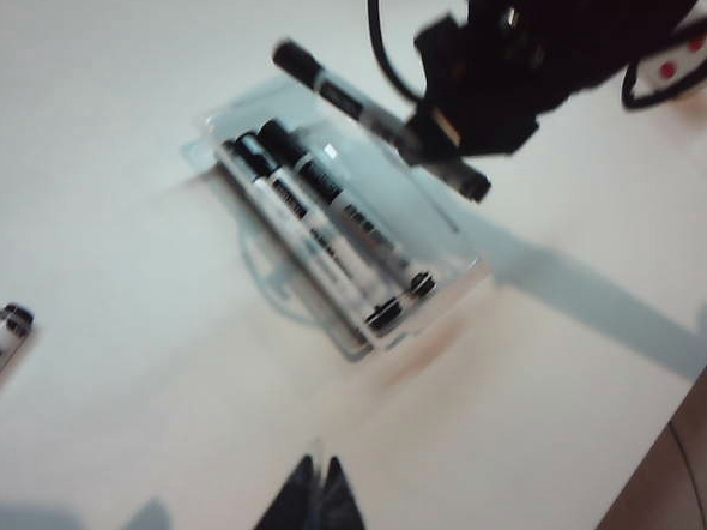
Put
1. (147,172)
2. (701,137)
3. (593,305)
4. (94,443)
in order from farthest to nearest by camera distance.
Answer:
(701,137)
(593,305)
(147,172)
(94,443)

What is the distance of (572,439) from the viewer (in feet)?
1.072

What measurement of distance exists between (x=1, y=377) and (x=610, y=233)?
1.348 ft

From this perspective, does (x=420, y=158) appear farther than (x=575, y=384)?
No

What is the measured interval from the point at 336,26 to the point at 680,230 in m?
0.336

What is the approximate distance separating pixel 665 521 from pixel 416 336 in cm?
119.2

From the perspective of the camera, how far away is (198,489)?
250 mm

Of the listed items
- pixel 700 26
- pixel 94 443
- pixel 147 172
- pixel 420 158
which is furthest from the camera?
pixel 147 172

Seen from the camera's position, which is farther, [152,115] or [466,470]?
[152,115]

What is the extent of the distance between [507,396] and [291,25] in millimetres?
312

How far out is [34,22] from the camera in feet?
1.122

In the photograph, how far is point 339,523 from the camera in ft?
0.262

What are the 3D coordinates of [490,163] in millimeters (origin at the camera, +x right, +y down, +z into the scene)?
(107, -79, 422)

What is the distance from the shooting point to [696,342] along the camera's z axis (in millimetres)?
402

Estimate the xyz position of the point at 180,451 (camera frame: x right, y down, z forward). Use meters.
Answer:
(-0.080, 0.086, 0.255)

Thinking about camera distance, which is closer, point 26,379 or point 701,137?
point 26,379

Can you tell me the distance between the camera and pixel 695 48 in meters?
0.512

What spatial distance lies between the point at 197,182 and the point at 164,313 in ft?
0.281

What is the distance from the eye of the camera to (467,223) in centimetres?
38.4

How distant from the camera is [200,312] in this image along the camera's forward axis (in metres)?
0.289

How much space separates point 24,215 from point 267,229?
12.4 cm

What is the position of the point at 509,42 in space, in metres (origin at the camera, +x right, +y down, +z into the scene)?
(0.057, -0.081, 0.196)

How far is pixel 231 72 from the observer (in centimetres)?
37.7
